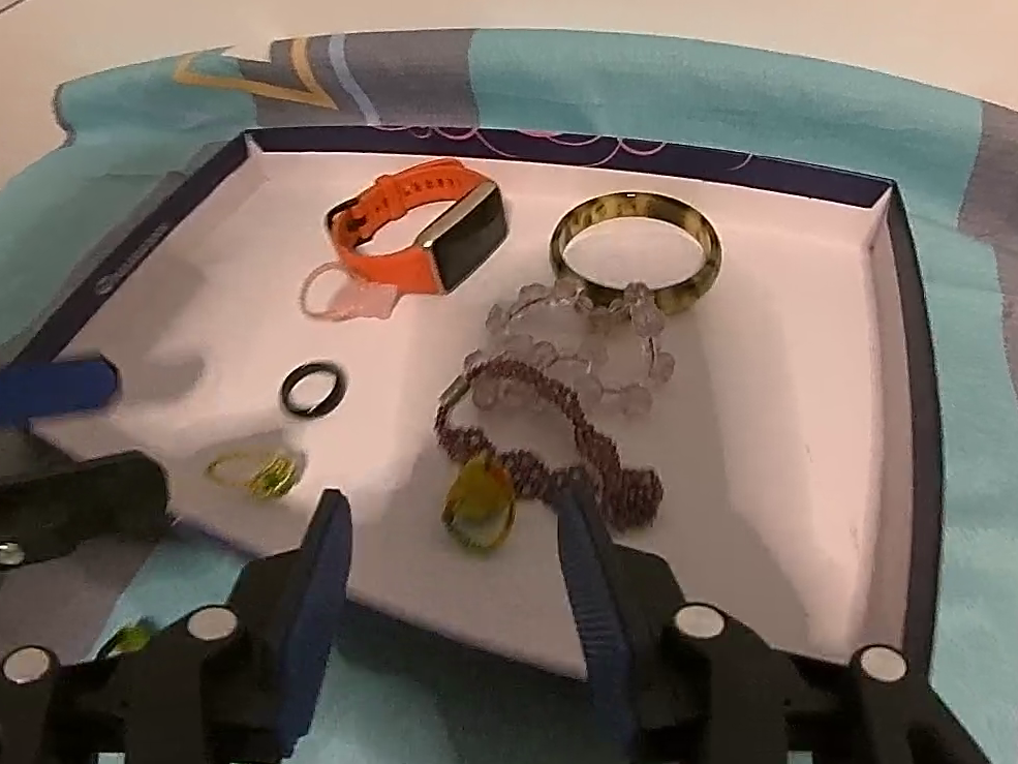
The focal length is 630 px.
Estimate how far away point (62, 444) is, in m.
0.210
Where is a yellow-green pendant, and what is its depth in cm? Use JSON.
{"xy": [479, 513], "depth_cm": 15.9}
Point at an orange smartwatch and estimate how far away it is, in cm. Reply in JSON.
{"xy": [467, 234], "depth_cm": 22.1}
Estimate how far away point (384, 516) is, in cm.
17.1
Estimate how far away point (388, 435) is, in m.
0.189
